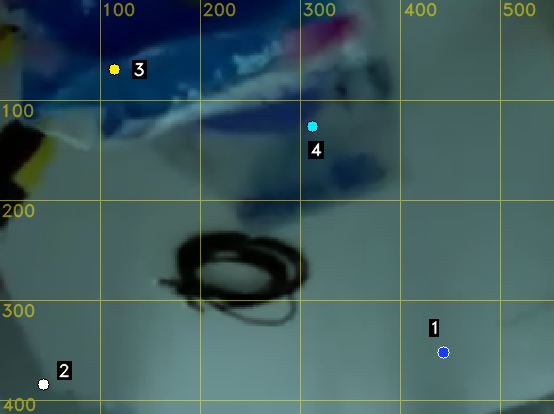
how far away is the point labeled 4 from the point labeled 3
roughly 9.9 cm
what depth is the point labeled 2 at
roughly 186.3 cm
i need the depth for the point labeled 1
roughly 51.6 cm
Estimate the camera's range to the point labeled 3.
roughly 13.7 cm
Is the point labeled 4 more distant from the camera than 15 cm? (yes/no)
yes
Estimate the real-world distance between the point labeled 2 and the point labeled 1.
roughly 209.7 cm
